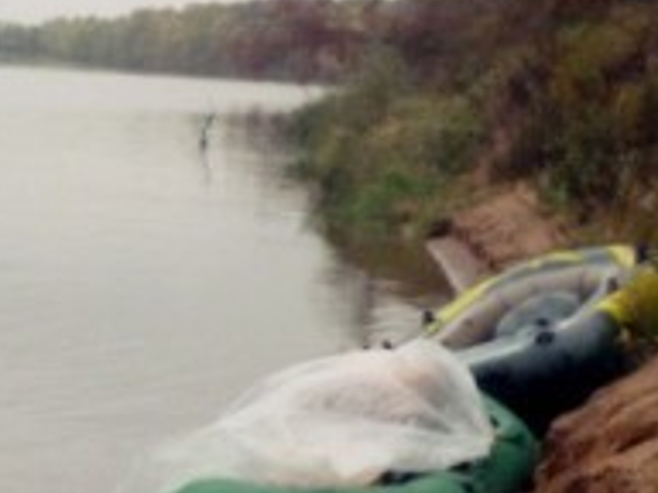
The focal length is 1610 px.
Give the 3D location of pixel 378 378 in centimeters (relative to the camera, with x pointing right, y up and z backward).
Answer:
(29, -79, -963)

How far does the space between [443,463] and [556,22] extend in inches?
698

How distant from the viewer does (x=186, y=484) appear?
29.2ft

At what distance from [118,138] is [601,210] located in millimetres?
38105

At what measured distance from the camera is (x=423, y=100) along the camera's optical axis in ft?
111

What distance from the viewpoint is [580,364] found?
11.5 metres

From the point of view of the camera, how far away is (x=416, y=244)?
24.6m

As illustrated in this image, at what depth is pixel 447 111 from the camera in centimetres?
2976

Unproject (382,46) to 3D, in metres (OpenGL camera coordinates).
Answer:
(1.46, 5.61, -45.20)

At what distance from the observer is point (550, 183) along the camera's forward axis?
20.1 metres

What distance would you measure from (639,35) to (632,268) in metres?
8.27

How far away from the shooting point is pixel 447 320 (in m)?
13.3

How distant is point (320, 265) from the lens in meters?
23.0

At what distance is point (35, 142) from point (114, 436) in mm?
37741

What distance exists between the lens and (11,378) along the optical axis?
13783mm

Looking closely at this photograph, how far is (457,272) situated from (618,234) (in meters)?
4.47

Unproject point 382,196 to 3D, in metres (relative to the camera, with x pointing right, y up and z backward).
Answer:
(0.90, 0.86, -28.05)
